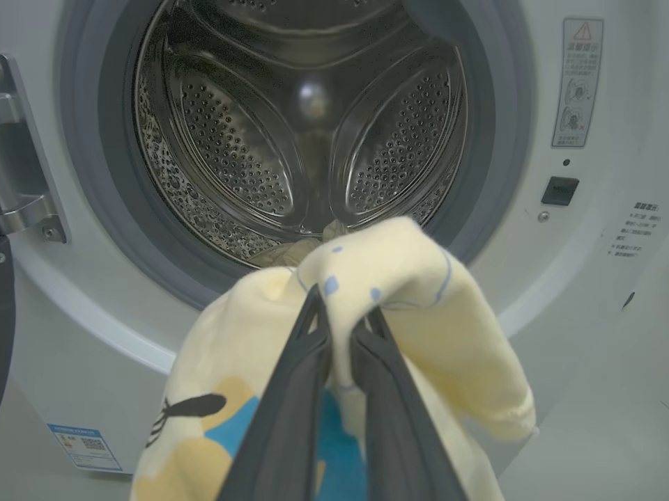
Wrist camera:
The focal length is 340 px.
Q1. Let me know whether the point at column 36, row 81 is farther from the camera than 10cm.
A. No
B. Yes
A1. B

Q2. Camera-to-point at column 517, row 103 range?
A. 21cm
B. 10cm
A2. A

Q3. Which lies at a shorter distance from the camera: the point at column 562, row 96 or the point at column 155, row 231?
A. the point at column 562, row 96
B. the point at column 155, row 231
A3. A

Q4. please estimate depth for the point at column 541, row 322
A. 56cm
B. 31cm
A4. B

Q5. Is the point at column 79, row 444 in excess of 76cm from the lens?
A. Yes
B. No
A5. B

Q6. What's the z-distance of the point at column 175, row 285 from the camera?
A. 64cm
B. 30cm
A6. B

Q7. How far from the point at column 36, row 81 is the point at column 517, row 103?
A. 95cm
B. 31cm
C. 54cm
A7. B

